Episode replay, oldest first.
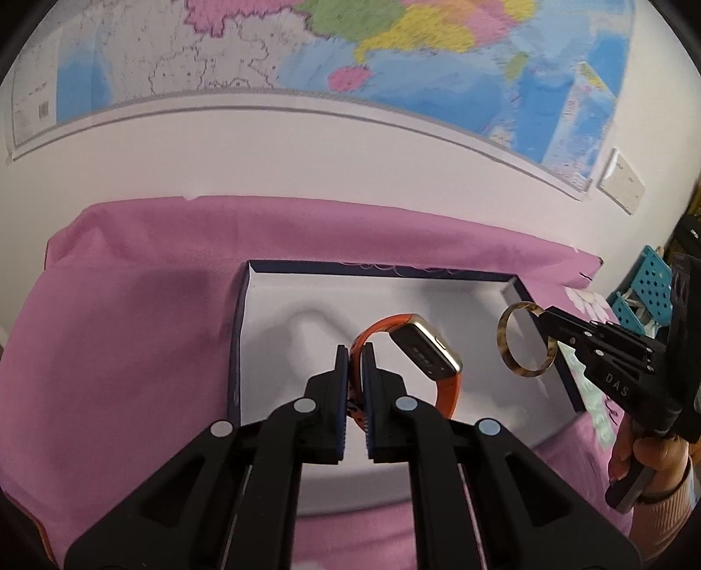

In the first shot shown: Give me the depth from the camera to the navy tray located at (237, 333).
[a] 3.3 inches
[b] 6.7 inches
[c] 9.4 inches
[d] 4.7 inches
b
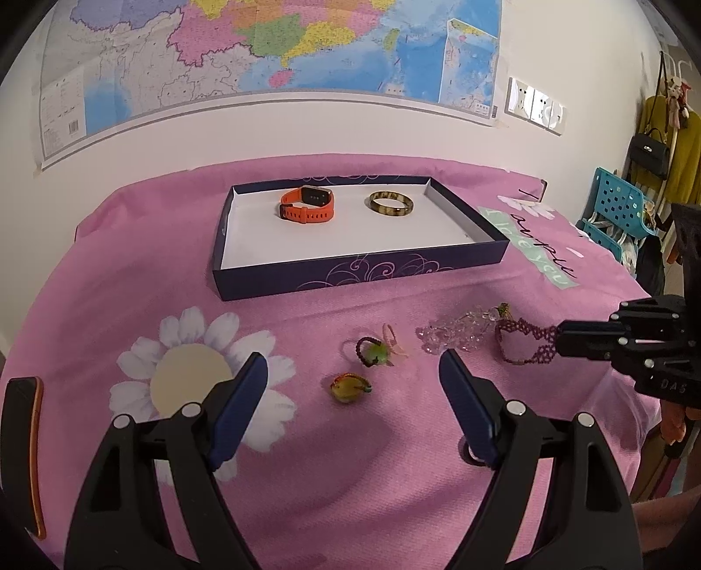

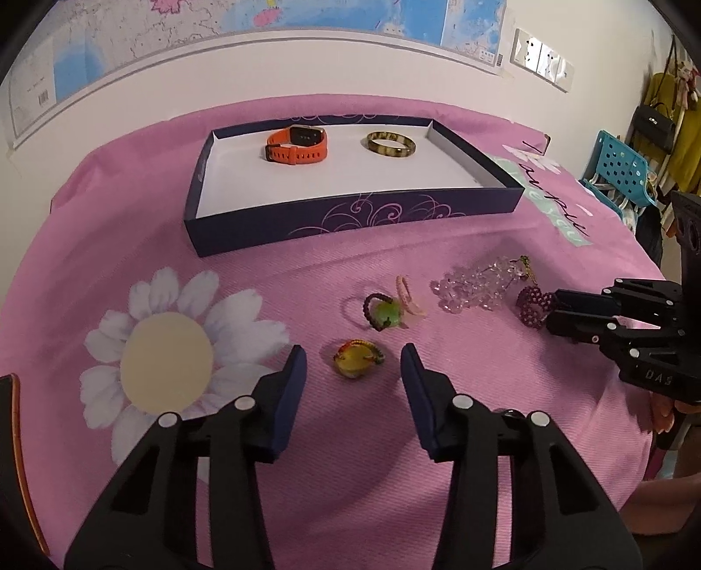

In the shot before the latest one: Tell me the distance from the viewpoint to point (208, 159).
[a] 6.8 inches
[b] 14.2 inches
b
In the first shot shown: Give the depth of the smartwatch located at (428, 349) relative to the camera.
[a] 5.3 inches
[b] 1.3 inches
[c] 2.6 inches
a
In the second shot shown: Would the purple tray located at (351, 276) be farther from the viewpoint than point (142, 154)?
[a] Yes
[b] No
b
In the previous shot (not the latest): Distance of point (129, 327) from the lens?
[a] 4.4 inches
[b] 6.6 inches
b
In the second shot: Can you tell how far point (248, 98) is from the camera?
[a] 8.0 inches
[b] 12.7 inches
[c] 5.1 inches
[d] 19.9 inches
b
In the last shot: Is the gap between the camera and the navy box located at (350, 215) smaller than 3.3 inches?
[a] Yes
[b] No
b
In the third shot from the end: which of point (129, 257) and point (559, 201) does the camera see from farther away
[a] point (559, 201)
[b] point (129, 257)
a
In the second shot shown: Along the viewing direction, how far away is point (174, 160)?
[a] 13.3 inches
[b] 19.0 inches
a
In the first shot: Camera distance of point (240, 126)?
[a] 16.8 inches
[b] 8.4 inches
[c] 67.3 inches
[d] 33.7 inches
b
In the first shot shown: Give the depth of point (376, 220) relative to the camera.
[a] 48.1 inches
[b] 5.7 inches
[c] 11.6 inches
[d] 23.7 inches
c
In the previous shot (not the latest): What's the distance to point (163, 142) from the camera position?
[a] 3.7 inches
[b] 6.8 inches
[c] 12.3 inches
c
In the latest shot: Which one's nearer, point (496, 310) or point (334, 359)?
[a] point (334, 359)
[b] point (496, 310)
a
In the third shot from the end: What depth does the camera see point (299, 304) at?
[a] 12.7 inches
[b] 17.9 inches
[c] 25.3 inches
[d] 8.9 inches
d
